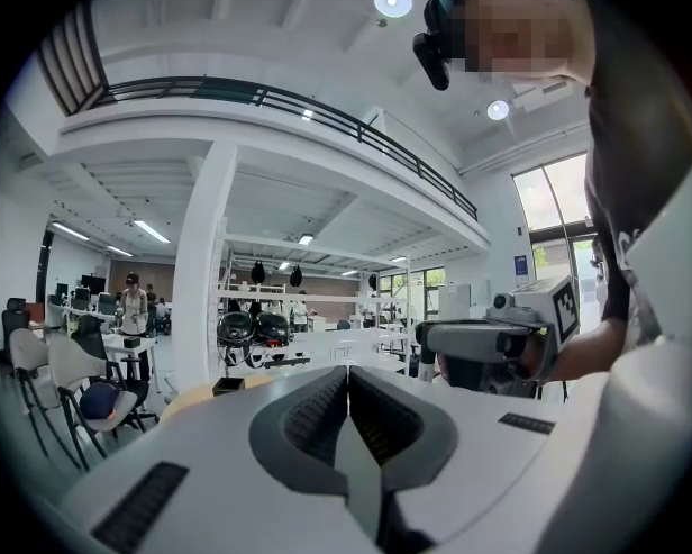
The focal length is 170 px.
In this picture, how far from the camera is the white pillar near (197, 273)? 0.89 m.
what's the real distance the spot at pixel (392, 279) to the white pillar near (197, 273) 6.18 m.
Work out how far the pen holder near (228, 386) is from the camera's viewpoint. 0.45 m.
